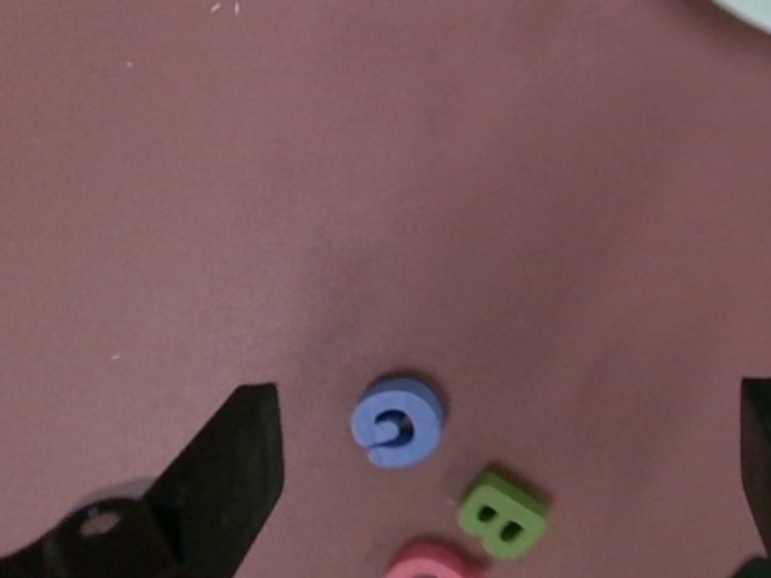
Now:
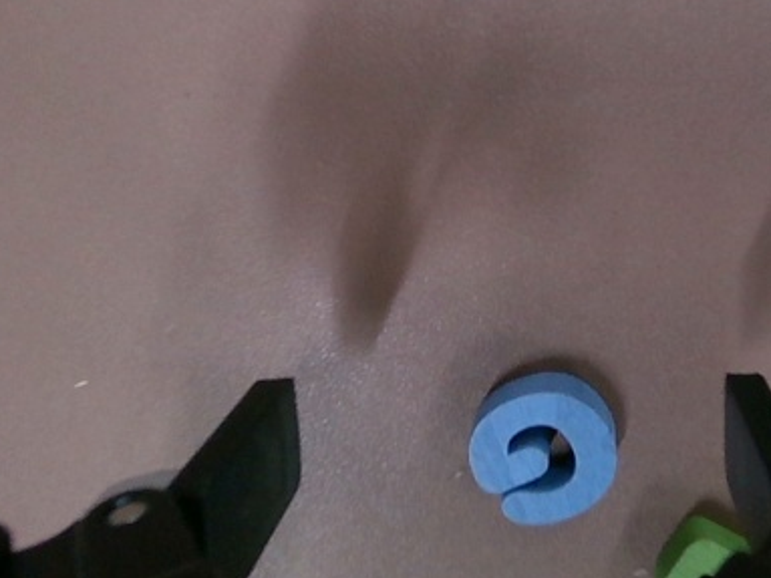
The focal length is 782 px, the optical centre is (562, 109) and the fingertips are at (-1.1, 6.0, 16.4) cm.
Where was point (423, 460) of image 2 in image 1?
[324, 422]
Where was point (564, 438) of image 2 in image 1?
[409, 418]
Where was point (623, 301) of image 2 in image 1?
[454, 340]
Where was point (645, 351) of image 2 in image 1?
[467, 369]
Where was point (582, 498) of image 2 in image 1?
[417, 454]
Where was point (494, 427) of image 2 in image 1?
[367, 408]
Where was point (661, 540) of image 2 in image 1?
[464, 483]
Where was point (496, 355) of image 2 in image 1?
[374, 364]
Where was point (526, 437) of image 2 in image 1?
[386, 415]
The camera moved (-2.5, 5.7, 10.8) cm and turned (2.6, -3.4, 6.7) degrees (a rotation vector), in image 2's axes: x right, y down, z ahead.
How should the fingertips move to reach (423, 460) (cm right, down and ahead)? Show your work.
Same point in image 1: (324, 422)
Lens distortion: small, but the shift is too small to rely on once the turn is undone
Depth by eye ~ 17.5 cm
Right of the camera = (x - centre x) * depth / focal length = (423 - 562) * 17.5 / 782 = -3.1 cm
Down from the camera = (y - centre y) * depth / focal length = (460 - 109) * 17.5 / 782 = 7.9 cm
Offset = (right, down, depth) - fingertips = (-3.1, 7.9, 17.5) - (-1.1, 6.0, 16.4) = (-2.0, 1.9, 1.1) cm
Between the fingers? no
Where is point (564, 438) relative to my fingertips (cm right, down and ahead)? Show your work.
Same point in image 1: (409, 418)
Lens distortion: small
Corrected for the turn = (409, 418) rotated by (-2.6, 3.4, -6.7) degrees = (493, 470)
Shift in x = 493 - 564 = -71 px
Pixels from centre = 493 - 562 = -69 px
Depth = (focal length * move right - pixels from centre * move ahead) / shift = (782 * (-2.5) - (-69) * 10.8) / (-71) = (-1955 - (-745.2)) / (-71) = -1209.8 / (-71) = 17.0 cm
Right of the camera = (x - centre x) * depth / focal length = (564 - 562) * 17.0 / 782 = 0.0 cm
Down from the camera = (y - centre y) * depth / focal length = (438 - 109) * 17.0 / 782 = 7.2 cm
Offset = (right, down, depth) - fingertips = (0.0, 7.2, 17.0) - (-1.1, 6.0, 16.4) = (1.1, 1.2, 0.6) cm
Between the fingers? maybe
